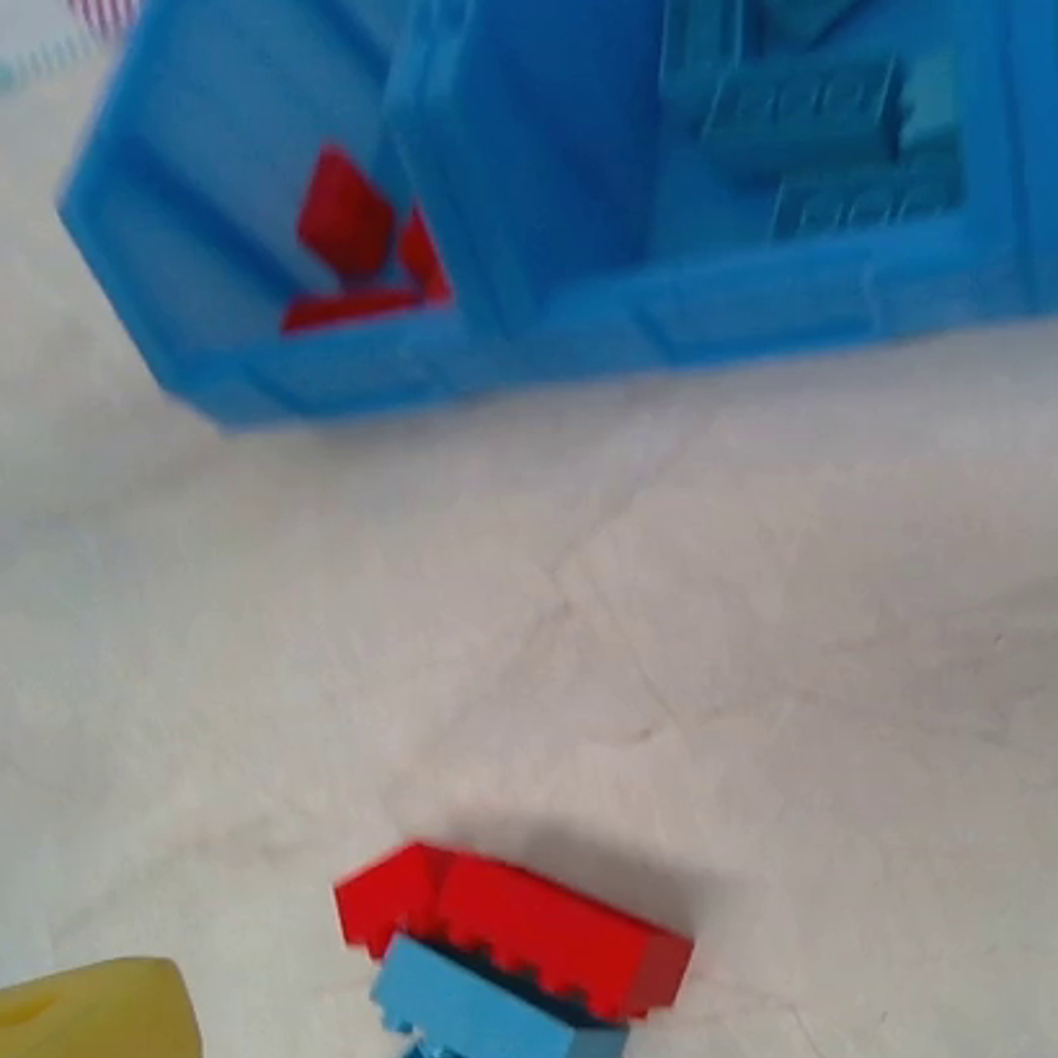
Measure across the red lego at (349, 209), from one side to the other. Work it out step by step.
Real size ~ 3.8 cm
Edge pixels: (311, 248), (373, 186)
Size in the image = sqrt((373 - 311)**2 + (248 - 186)**2) = 88 px
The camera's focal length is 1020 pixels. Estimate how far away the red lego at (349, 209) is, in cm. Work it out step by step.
Distance from the camera = focal length * real size / size in the image = 1020 * 3.8 / 88 = 44.0 cm
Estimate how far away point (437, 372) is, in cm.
34.3
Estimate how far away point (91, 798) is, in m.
0.393
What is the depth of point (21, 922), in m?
0.384
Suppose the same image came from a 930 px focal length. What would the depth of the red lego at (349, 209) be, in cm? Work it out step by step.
Distance from the camera = focal length * real size / size in the image = 930 * 3.8 / 88 = 40.2 cm
